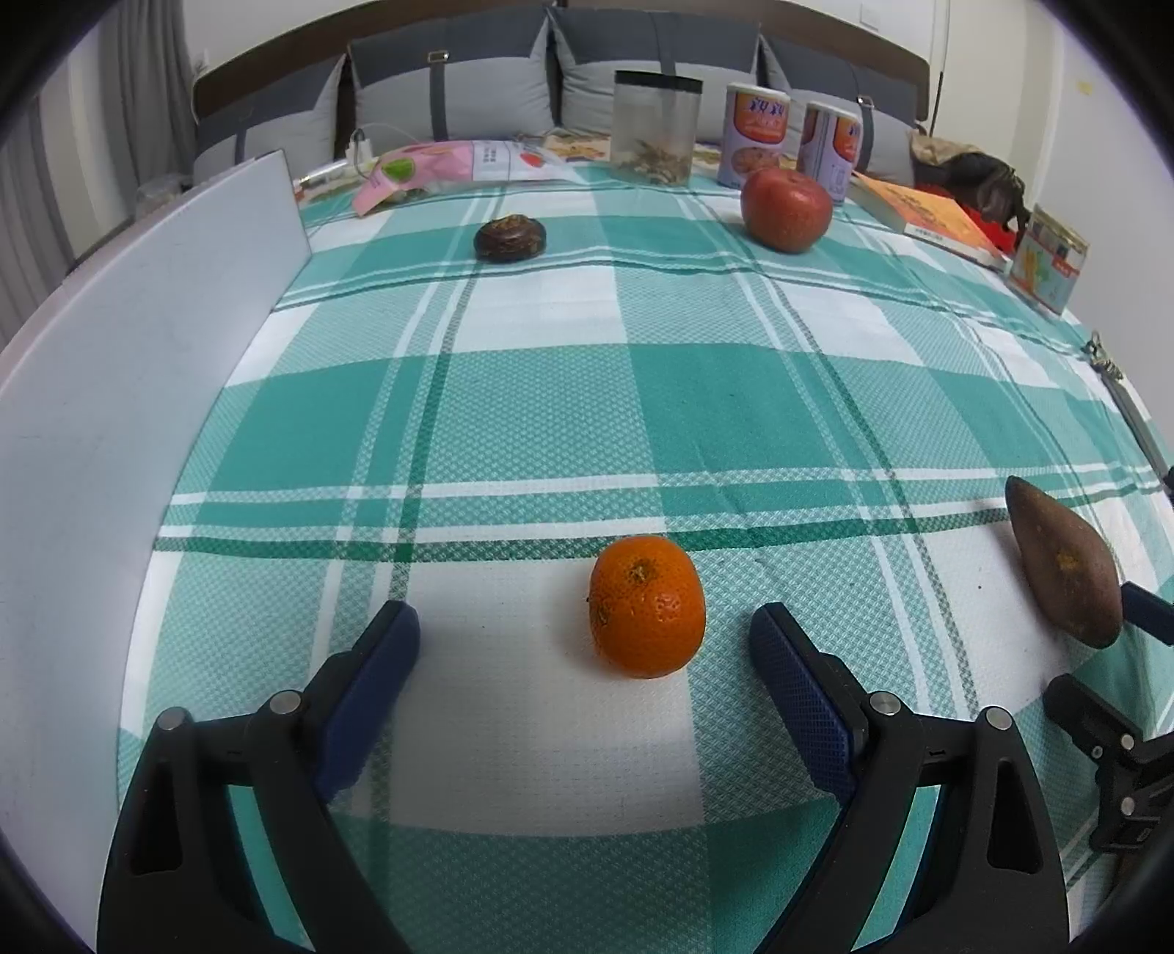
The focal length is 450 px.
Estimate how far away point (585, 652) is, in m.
0.111
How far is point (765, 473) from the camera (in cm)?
14.5
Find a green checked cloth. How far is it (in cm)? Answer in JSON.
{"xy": [734, 397], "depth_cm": 16.8}
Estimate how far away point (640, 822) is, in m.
0.083
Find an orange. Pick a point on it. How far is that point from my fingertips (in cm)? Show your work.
Where the fingertips would meet: at (580, 603), depth ~ 13.1 cm
Orange: at (646, 606), depth ~ 8.8 cm
Ahead = object depth - fingertip depth = 8.8 - 13.1 = -4.3 cm
Right of the fingertips ~ 1.3 cm
Down from the fingertips ~ -1.0 cm
Total distance = sqrt(ahead**2 + right**2 + down**2) = sqrt((-4.3)**2 + 1.3**2 + (-1.0)**2) = 4.6 cm
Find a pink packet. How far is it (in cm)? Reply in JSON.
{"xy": [456, 166], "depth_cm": 32.7}
